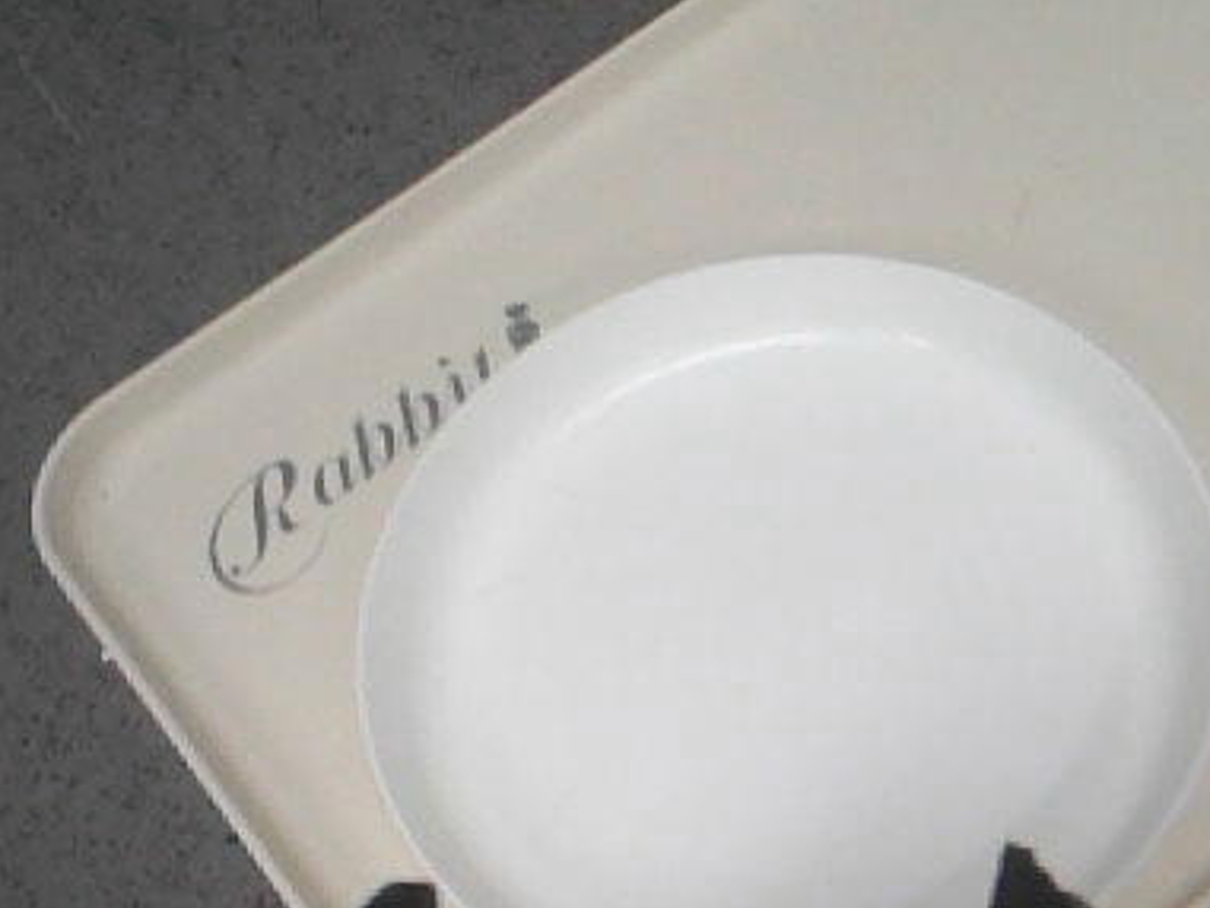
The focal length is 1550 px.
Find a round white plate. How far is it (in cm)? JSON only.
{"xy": [805, 588], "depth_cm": 34.3}
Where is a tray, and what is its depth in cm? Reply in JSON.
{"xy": [1208, 150], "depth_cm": 38.3}
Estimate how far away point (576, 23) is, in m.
0.43
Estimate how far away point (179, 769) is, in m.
0.35
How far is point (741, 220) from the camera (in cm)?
39.3
